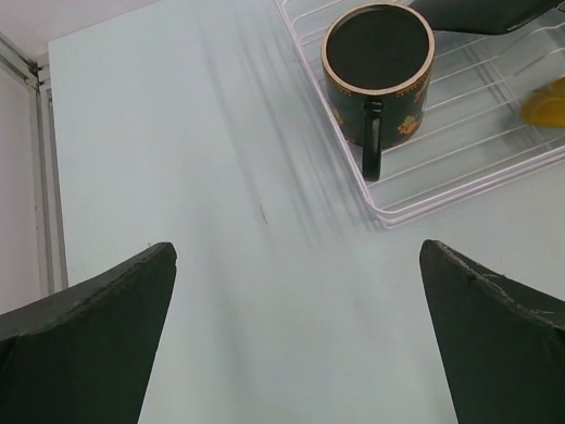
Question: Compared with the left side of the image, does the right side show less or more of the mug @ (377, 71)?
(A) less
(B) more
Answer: (B) more

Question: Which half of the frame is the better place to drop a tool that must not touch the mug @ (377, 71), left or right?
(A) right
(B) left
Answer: (B) left

